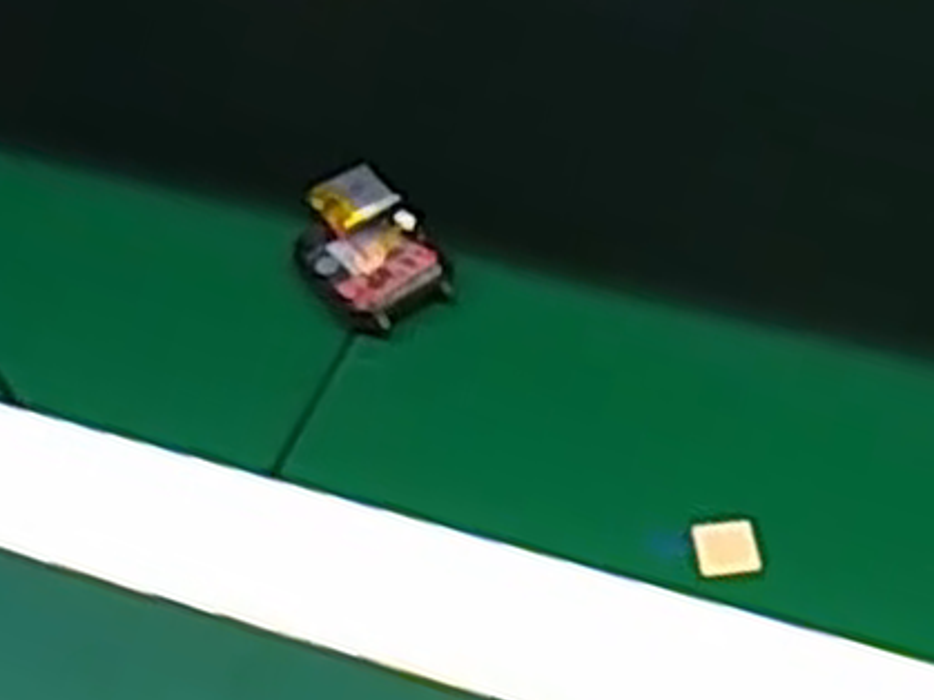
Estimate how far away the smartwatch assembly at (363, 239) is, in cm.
52.5
